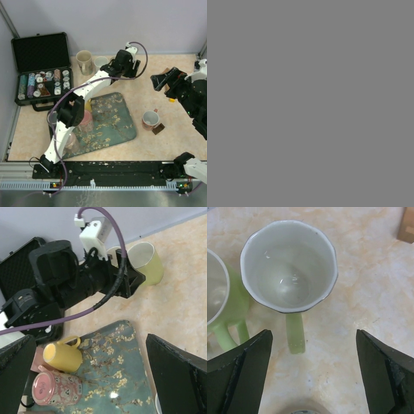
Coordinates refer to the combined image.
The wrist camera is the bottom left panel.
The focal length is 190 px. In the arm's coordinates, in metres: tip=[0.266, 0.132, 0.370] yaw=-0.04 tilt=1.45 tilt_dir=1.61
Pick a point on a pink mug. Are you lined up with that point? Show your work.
Pink mug: pixel (52, 388)
Going straight down, the gripper lands at: (187, 392)
Gap right in the image ≈ -0.290 m
Gap up in the image ≈ 0.022 m
Image right, in the arm's axes = (cos(yaw), sin(yaw)) = (cos(-0.04), sin(-0.04)) = (0.999, -0.040)
Image up, in the arm's axes = (-sin(yaw), cos(yaw)) = (0.040, 0.999)
Move = gap right × image right + gap up × image up = -0.290 × (0.999, -0.040) + 0.022 × (0.040, 0.999) = (-0.289, 0.034) m
Goal = tip + move = (0.266, 0.132) + (-0.289, 0.034) = (-0.023, 0.166) m
Distance to move = √((-0.289)² + 0.034²) = 0.291 m
Lined up (within 0.02 m)? 0.291 ≥ 0.02, so no
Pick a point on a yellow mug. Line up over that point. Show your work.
Yellow mug: pixel (62, 355)
Going straight down, the gripper lands at: (187, 392)
Gap right in the image ≈ -0.294 m
Gap up in the image ≈ 0.117 m
Image right, in the arm's axes = (cos(yaw), sin(yaw)) = (cos(-0.04), sin(-0.04)) = (0.999, -0.040)
Image up, in the arm's axes = (-sin(yaw), cos(yaw)) = (0.040, 0.999)
Move = gap right × image right + gap up × image up = -0.294 × (0.999, -0.040) + 0.117 × (0.040, 0.999) = (-0.289, 0.129) m
Goal = tip + move = (0.266, 0.132) + (-0.289, 0.129) = (-0.023, 0.261) m
Distance to move = √((-0.289)² + 0.129²) = 0.316 m
Lined up already (within 0.02 m)? 0.316 ≥ 0.02, so no
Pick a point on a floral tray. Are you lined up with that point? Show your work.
Floral tray: pixel (114, 379)
Going straight down, the gripper lands at: (187, 392)
Gap right in the image ≈ -0.173 m
Gap up in the image ≈ 0.049 m
Image right, in the arm's axes = (cos(yaw), sin(yaw)) = (cos(-0.04), sin(-0.04)) = (0.999, -0.040)
Image up, in the arm's axes = (-sin(yaw), cos(yaw)) = (0.040, 0.999)
Move = gap right × image right + gap up × image up = -0.173 × (0.999, -0.040) + 0.049 × (0.040, 0.999) = (-0.171, 0.056) m
Goal = tip + move = (0.266, 0.132) + (-0.171, 0.056) = (0.095, 0.188) m
Distance to move = √((-0.171)² + 0.056²) = 0.180 m
Lined up (within 0.02 m)? 0.180 ≥ 0.02, so no
